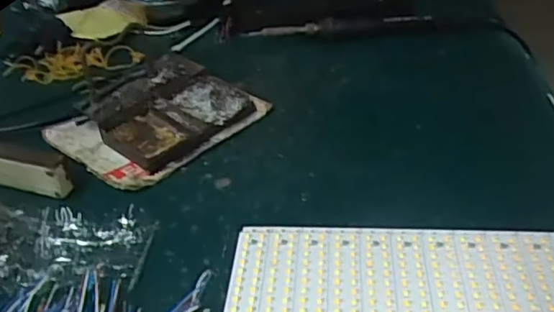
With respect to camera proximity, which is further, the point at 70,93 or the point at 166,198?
the point at 70,93

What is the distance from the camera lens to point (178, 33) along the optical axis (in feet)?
1.962

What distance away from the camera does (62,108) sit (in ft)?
1.618

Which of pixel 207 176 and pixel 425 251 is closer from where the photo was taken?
pixel 425 251

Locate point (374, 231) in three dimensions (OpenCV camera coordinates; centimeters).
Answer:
(5.8, 4.6, 33.9)

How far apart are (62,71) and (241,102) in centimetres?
19.4

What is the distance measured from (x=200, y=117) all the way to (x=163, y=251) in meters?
0.137

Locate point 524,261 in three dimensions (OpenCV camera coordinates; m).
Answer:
(0.137, 0.058, 0.314)

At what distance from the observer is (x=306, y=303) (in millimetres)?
300

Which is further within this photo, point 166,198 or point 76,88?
point 76,88

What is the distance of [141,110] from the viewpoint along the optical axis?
0.455m

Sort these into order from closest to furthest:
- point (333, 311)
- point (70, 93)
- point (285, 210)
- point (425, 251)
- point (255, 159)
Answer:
1. point (333, 311)
2. point (425, 251)
3. point (285, 210)
4. point (255, 159)
5. point (70, 93)

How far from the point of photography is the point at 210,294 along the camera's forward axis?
32.0 cm

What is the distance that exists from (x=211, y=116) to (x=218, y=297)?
17.0 centimetres

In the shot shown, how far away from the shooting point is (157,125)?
1.463 ft

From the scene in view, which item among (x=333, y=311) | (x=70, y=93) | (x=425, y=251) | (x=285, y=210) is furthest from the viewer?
(x=70, y=93)

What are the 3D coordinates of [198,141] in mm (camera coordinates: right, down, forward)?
(-60, -11, 436)

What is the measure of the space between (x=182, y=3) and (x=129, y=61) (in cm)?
9.5

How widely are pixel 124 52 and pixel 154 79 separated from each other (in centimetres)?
9.4

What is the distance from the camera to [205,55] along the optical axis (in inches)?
22.46

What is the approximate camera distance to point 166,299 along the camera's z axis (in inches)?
12.69

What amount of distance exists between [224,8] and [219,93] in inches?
7.29

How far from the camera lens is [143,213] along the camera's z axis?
14.61 inches
